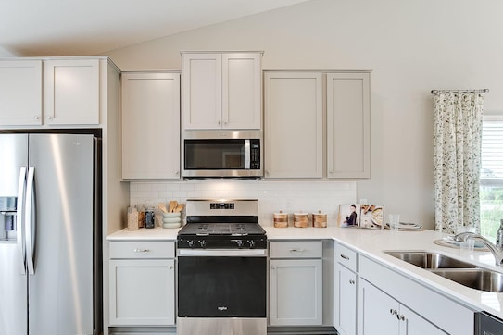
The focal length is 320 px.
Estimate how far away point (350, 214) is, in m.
3.232
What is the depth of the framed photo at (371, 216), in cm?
315.8
